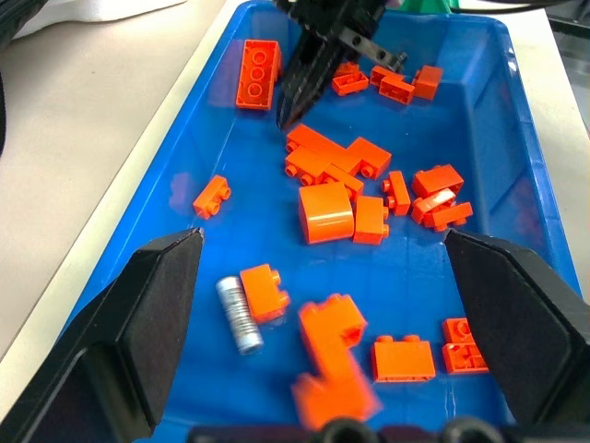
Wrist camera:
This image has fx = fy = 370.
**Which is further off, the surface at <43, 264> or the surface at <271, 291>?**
The surface at <43, 264> sits farther back.

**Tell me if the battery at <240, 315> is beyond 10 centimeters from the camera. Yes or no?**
yes

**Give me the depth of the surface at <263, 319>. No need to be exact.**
21 centimeters.

